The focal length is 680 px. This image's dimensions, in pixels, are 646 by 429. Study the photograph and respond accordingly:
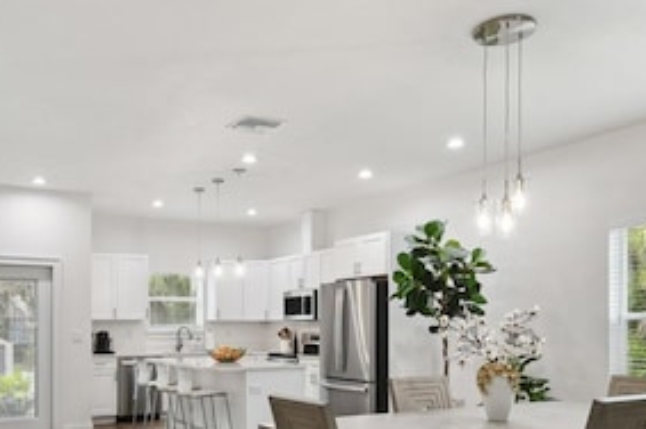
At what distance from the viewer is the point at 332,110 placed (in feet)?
16.1

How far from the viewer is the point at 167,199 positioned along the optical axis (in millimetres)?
8040

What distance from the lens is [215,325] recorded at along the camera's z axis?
9.52 metres

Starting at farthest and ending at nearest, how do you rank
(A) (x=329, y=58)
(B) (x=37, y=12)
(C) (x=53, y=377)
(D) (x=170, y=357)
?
1. (D) (x=170, y=357)
2. (C) (x=53, y=377)
3. (A) (x=329, y=58)
4. (B) (x=37, y=12)

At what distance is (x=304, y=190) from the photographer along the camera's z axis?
25.0 feet

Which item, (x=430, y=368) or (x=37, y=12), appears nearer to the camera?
(x=37, y=12)

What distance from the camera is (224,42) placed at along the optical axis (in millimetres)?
3724

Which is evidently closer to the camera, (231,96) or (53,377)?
(231,96)

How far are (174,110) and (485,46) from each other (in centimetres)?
205

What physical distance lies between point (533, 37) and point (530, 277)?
2841 millimetres

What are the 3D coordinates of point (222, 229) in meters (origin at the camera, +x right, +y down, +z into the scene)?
(-1.49, 0.24, 9.95)

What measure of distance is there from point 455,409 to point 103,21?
2921 mm

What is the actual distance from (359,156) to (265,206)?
8.51 ft

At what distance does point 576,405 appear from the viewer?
439 cm

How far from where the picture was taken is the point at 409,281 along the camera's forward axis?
5436mm

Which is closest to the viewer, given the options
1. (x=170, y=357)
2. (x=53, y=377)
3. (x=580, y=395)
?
(x=580, y=395)

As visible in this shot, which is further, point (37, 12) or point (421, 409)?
point (421, 409)

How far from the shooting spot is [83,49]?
12.2 feet

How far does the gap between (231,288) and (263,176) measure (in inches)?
115

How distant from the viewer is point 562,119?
17.5ft

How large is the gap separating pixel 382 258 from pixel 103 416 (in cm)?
401

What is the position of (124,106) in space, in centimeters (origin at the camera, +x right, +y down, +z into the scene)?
(-135, -72, 464)

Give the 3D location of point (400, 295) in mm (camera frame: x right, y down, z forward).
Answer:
(592, 661, 5482)
